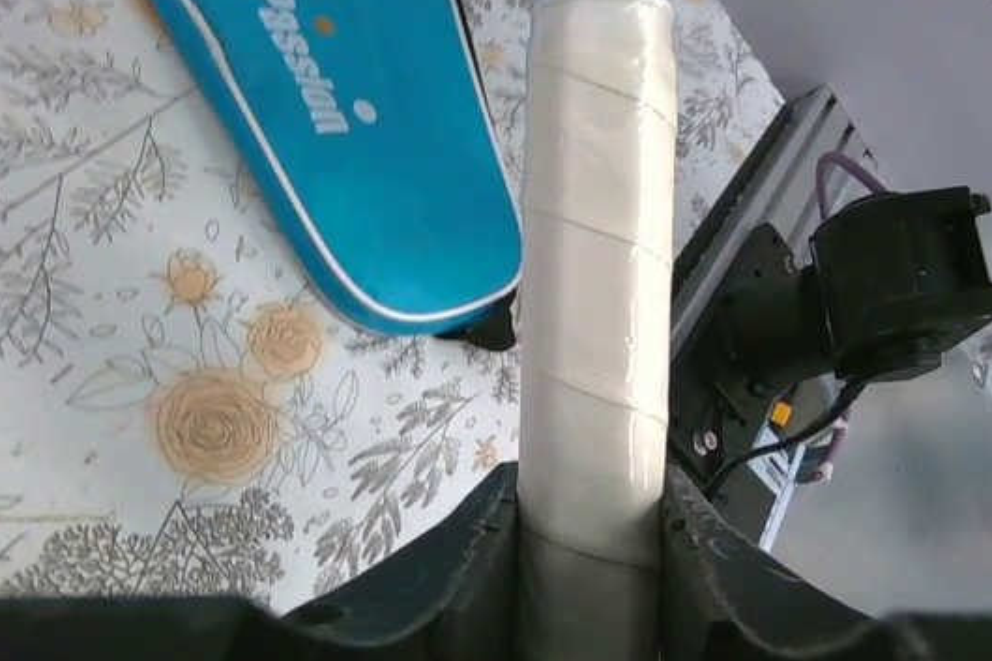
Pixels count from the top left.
Would cropping away the right half of the photo leave the part of the fern-print cloth located at 204,437 in it?
yes
If the image were rotated 180 degrees, which side would the fern-print cloth located at 204,437 be on, left or right?
right
